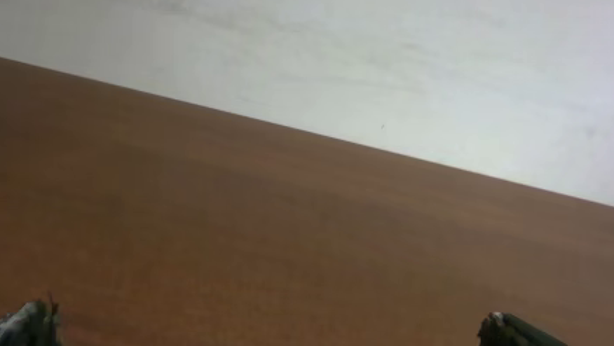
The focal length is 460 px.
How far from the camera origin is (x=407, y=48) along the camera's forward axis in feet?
1.90

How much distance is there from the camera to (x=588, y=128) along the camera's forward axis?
0.63 m

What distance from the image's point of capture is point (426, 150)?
2.118 feet

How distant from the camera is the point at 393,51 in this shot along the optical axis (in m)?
0.58

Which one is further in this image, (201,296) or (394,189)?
(394,189)

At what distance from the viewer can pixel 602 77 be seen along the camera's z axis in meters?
0.59

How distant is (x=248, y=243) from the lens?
15.56 inches

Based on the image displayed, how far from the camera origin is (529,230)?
1.809ft

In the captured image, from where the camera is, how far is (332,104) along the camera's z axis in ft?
2.02

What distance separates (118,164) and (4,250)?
0.15 m

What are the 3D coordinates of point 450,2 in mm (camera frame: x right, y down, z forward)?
(170, -203, 552)

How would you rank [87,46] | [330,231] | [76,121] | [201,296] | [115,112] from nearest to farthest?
[201,296]
[330,231]
[76,121]
[115,112]
[87,46]

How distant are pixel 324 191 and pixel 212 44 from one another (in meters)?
0.24

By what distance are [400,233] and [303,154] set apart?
162 millimetres

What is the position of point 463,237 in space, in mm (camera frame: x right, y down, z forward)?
(166, 69, 499)

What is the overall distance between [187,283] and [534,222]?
43.8cm

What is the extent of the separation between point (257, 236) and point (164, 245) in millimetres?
83

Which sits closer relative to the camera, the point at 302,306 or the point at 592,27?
the point at 302,306

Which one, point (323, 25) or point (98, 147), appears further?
point (323, 25)

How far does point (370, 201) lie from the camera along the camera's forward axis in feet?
1.69

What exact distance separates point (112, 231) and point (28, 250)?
62 mm

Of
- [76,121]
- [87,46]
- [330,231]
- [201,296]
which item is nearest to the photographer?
[201,296]

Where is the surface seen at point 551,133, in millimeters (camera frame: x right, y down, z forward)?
(327, -53, 631)
